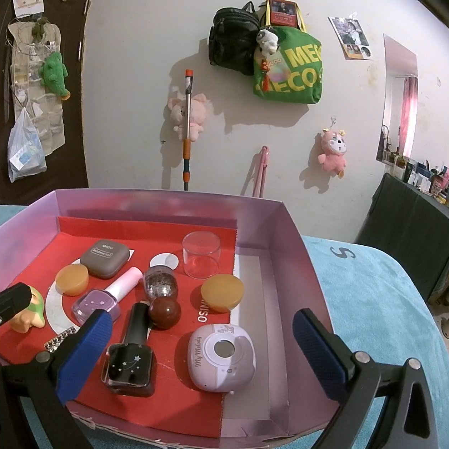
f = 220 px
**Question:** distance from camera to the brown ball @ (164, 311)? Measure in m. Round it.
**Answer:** 0.16 metres

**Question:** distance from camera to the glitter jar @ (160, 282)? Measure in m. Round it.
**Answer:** 0.18 metres

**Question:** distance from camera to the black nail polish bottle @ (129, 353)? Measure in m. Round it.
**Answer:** 0.13 metres

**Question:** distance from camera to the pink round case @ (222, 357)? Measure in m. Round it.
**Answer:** 0.13 metres

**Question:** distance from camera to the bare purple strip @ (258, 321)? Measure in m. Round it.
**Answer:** 0.18 metres

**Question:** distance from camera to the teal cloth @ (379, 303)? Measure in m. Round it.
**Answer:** 0.19 metres

